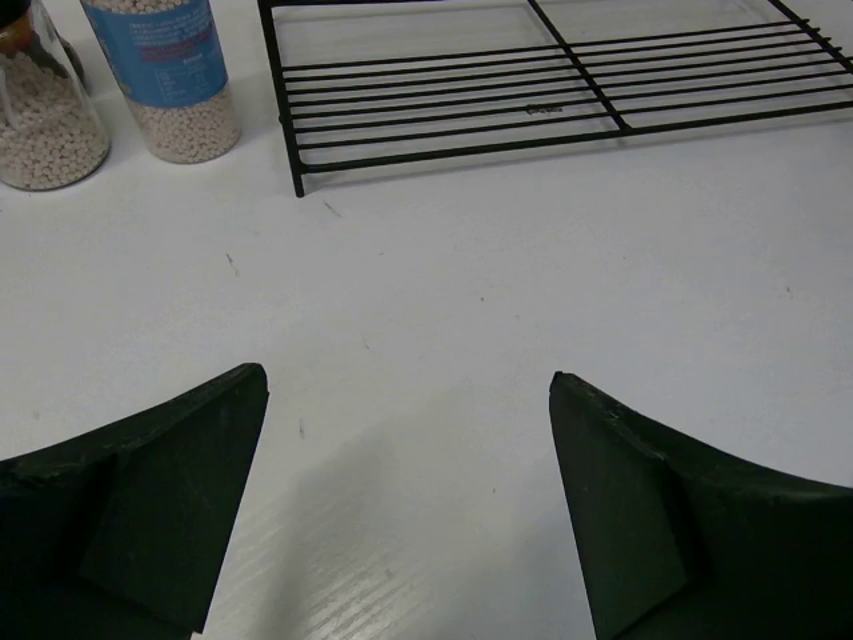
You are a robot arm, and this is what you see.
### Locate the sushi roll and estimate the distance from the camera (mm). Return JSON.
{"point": null, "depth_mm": null}

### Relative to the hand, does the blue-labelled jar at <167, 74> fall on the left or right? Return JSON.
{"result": "left"}

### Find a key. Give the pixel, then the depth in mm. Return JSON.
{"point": null, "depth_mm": null}

